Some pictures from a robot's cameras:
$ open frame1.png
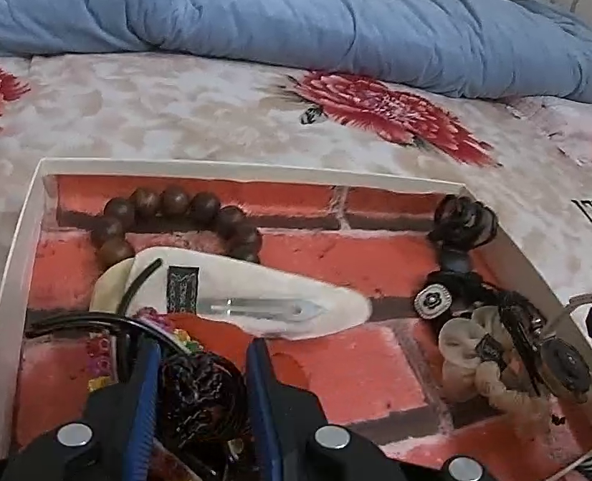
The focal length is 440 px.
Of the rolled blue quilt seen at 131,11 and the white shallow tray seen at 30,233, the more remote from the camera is the rolled blue quilt.
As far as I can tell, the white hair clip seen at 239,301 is 0.20 metres from the camera.
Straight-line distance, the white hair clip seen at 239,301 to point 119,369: 0.09 metres.
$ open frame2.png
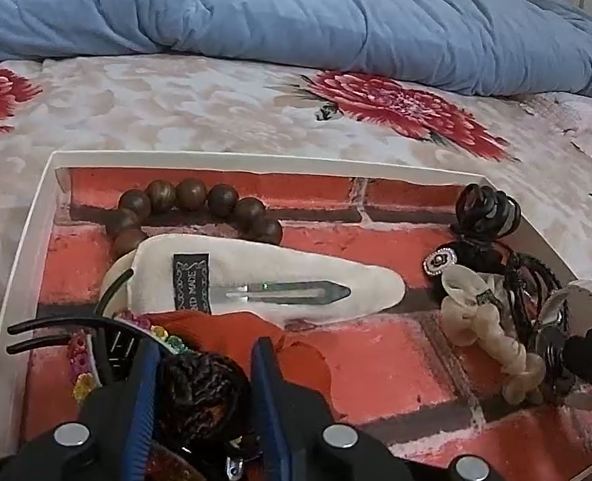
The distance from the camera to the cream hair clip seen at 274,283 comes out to 0.19 metres.
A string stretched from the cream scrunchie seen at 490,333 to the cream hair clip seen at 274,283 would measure 0.12 metres.
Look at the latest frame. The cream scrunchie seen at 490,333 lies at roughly 0.21 metres from the camera.
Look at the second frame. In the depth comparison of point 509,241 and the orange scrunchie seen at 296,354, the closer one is the orange scrunchie seen at 296,354.
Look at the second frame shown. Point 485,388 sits 0.21 metres from the camera.
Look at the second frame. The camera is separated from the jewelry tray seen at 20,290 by 0.16 metres.
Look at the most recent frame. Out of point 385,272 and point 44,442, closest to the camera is point 44,442.
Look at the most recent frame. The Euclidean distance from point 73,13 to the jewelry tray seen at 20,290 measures 0.46 metres.
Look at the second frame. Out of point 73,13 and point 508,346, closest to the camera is point 508,346.
